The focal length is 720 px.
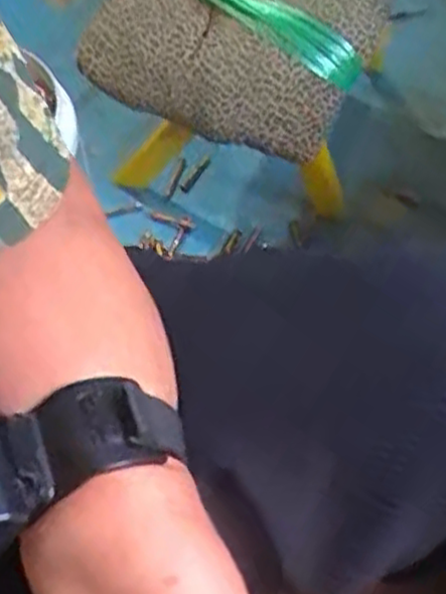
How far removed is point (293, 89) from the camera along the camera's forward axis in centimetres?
69.4

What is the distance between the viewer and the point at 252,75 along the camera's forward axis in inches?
27.38

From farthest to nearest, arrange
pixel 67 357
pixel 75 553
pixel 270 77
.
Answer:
pixel 270 77 > pixel 67 357 > pixel 75 553

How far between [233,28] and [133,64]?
107mm

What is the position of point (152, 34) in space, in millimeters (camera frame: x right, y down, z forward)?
(-71, -264, 715)

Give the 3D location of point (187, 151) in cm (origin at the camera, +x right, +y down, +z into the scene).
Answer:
(-4.7, -19.3, 94.8)

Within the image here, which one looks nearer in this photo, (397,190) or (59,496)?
(59,496)

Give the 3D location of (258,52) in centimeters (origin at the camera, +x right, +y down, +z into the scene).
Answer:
(3.5, -24.0, 69.7)

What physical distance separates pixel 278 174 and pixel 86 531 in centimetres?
67.8

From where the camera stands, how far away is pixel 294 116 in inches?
27.92

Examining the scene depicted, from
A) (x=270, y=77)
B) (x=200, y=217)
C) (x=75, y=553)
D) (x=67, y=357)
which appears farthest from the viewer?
(x=200, y=217)

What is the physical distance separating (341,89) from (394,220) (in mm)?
256

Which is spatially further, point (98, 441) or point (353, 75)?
point (353, 75)

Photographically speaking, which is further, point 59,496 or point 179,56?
point 179,56

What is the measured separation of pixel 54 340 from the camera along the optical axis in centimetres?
26.3

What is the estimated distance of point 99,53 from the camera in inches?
29.04

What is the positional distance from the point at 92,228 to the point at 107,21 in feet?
1.60

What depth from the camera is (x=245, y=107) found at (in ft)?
2.31

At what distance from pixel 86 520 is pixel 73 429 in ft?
0.10

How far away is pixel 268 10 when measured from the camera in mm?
712

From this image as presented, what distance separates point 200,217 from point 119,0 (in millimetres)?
298

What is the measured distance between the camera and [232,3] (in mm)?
731

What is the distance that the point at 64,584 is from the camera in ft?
0.77
